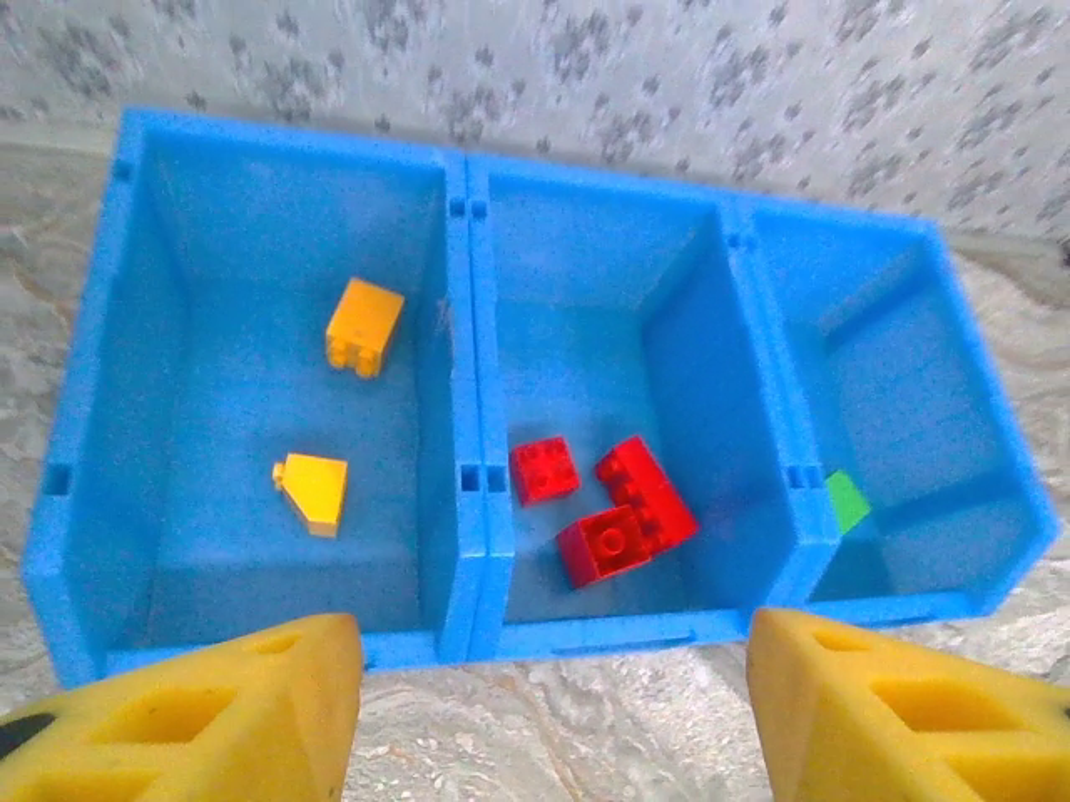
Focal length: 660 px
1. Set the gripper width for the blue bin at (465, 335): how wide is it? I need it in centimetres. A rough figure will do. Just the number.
25
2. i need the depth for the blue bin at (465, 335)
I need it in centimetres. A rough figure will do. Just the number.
29
